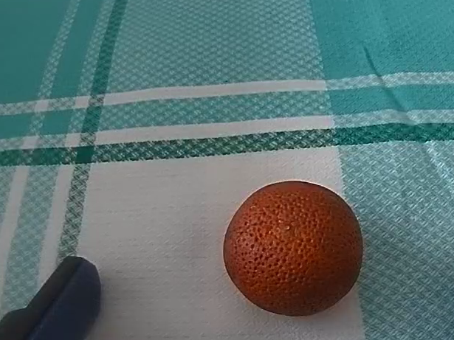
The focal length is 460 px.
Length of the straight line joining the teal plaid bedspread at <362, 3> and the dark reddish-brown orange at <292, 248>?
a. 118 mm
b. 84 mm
a. 118 mm
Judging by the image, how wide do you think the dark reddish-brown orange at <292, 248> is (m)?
0.031 m.
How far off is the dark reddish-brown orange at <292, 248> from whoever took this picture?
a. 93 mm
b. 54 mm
a. 93 mm
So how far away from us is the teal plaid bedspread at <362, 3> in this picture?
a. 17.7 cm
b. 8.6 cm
a. 17.7 cm
